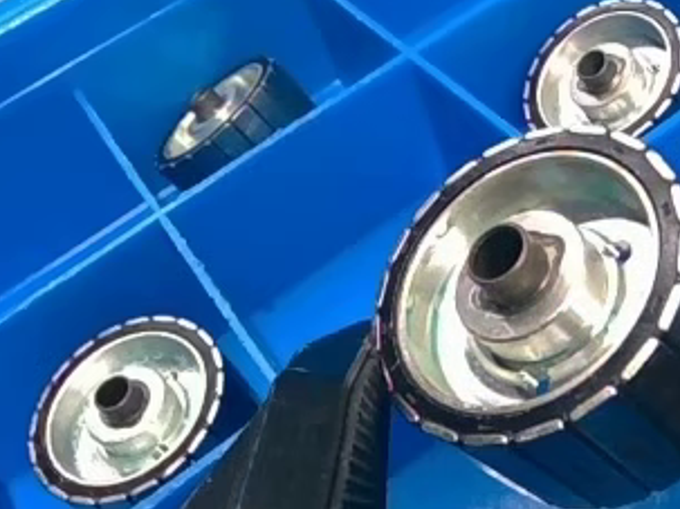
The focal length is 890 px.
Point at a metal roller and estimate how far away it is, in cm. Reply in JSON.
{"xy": [562, 321], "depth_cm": 8.0}
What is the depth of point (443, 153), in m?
0.18
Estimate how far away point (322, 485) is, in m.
0.07
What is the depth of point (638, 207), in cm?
8.7
